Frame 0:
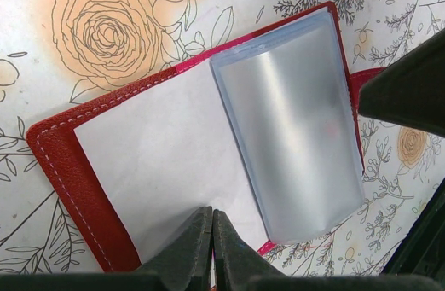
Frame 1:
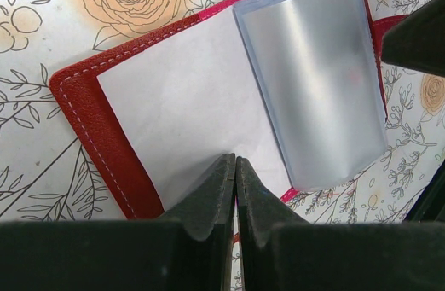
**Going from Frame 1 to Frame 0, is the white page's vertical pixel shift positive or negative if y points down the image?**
positive

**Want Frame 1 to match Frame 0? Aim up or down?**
up

